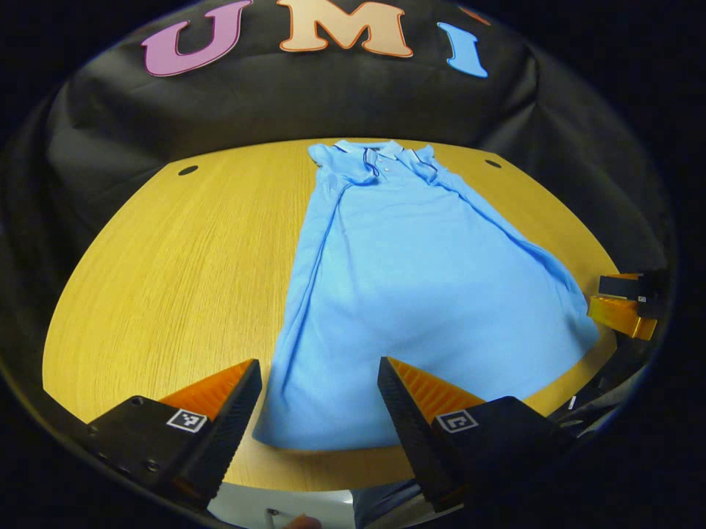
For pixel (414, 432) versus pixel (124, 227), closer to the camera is pixel (414, 432).
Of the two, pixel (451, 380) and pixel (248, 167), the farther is pixel (248, 167).
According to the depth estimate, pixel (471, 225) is 29.4 centimetres from the camera.
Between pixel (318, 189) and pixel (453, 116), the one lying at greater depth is pixel (453, 116).
